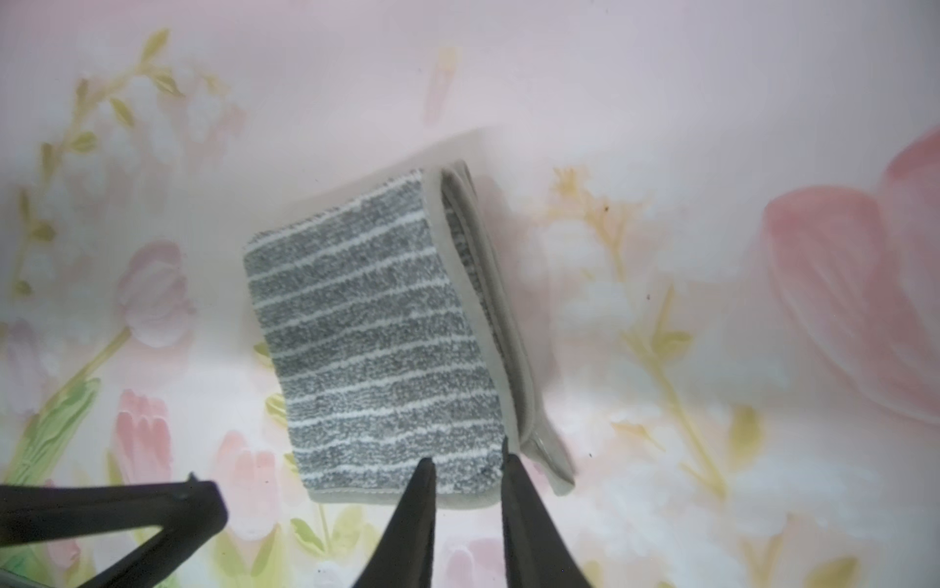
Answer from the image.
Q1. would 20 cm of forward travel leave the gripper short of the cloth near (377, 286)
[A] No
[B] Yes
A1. A

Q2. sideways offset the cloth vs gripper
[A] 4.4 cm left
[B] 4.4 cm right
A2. A

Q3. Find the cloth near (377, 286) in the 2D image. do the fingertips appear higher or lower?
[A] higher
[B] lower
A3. B

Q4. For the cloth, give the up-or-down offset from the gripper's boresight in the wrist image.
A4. 1.8 cm up.

